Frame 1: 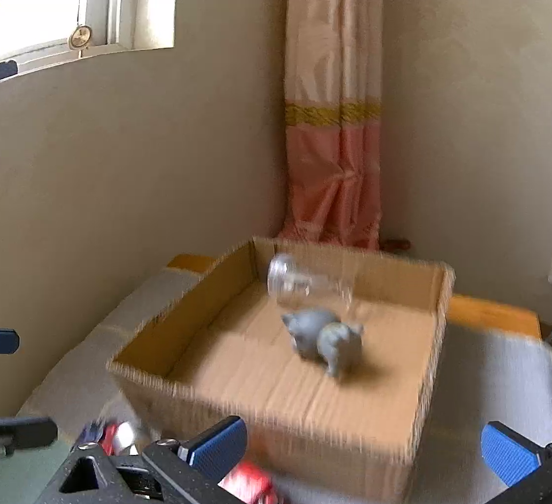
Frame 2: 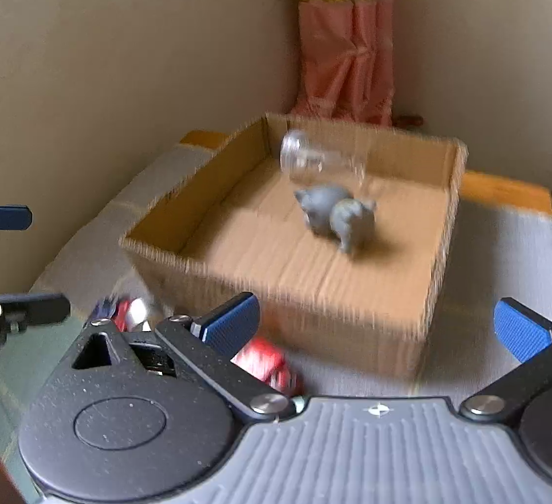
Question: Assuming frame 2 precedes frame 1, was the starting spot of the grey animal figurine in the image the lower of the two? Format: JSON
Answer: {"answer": "no"}

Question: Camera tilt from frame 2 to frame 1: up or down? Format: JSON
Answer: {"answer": "up"}

